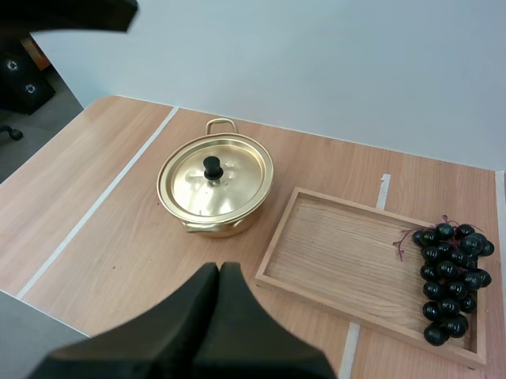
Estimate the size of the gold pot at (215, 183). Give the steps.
Physical span ≈ 16.4 cm
Opposite edges: (184, 145), (254, 220)
Span in pixels = √((254 − 184)² + (220 − 145)²) = 103 px
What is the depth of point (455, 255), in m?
0.351
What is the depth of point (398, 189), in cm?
48.4
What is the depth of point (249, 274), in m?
0.423
